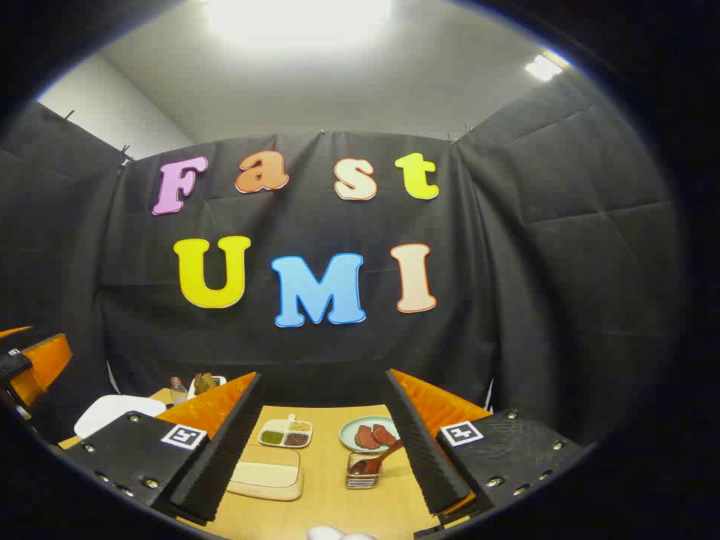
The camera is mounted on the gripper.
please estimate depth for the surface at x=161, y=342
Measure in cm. 69.4 centimetres
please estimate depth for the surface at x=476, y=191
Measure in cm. 102.3 centimetres
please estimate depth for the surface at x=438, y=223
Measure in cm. 100.5 centimetres
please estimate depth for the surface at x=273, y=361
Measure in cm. 80.4 centimetres
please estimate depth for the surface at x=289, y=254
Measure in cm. 87.4 centimetres
